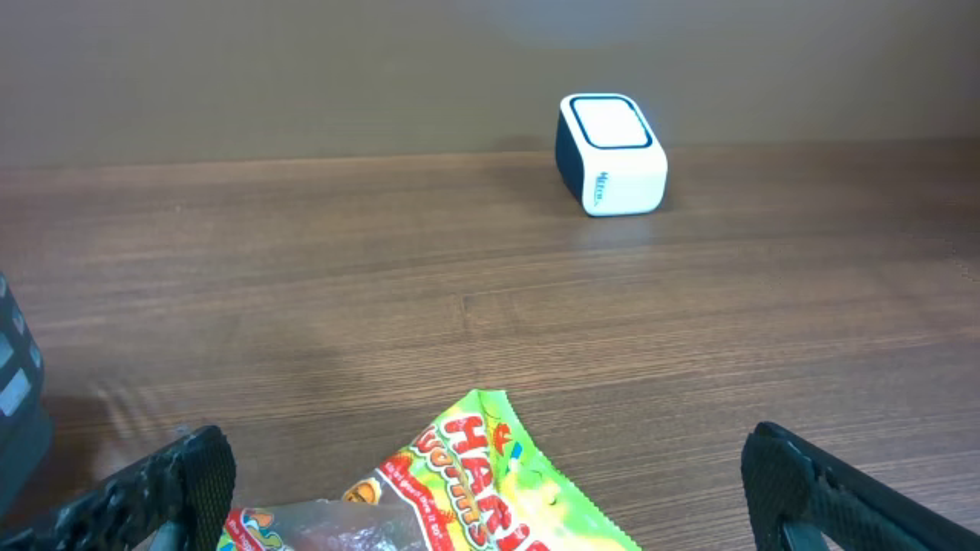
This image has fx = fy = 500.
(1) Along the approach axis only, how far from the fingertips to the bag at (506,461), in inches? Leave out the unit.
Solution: 4.3
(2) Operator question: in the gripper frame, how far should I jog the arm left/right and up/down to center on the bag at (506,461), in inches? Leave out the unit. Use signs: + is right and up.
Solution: (0.3, -4.7)
